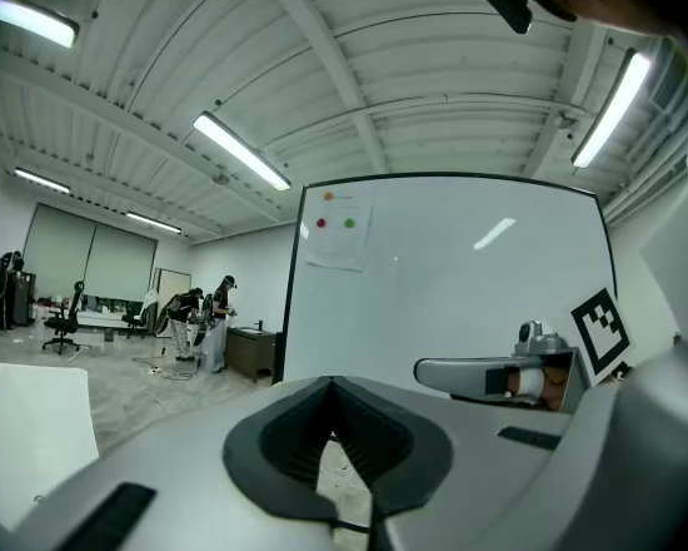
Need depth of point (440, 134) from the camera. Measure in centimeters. I'd say 153.5 centimeters.
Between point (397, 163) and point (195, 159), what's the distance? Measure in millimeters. Roughly 2440 millimeters in a straight line.
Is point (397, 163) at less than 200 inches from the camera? Yes.
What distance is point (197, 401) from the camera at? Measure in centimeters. Around 159.4 centimeters.
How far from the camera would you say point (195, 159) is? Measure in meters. Depth: 1.739 meters.
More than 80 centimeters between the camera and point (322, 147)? Yes.
